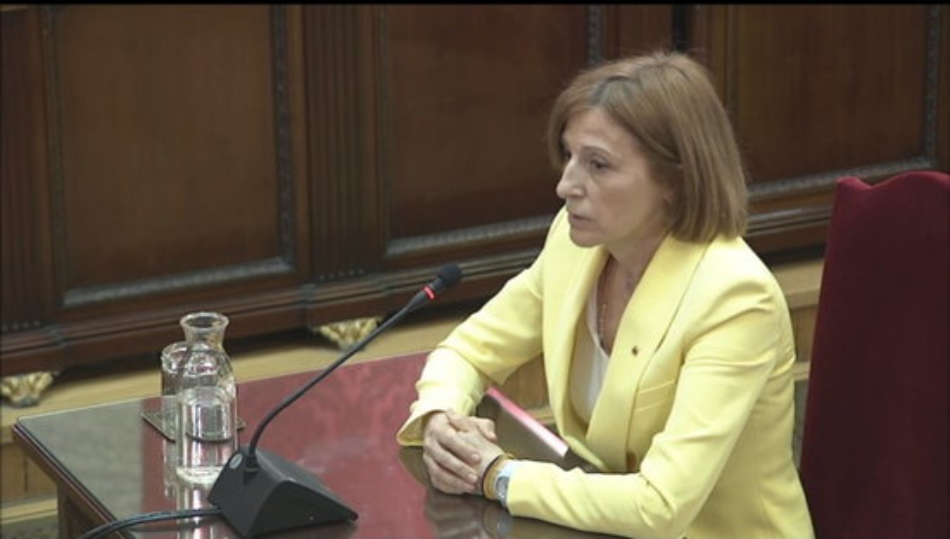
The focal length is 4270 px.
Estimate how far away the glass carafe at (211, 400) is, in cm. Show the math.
Edges: (209, 311), (206, 488)
True span ≈ 22.2 cm
Span in the image = √((209 - 206)² + (488 - 311)²) = 177 px
Depth = focal length · true span / span in the image = 4270 · 22.2 / 177 = 535.6 cm
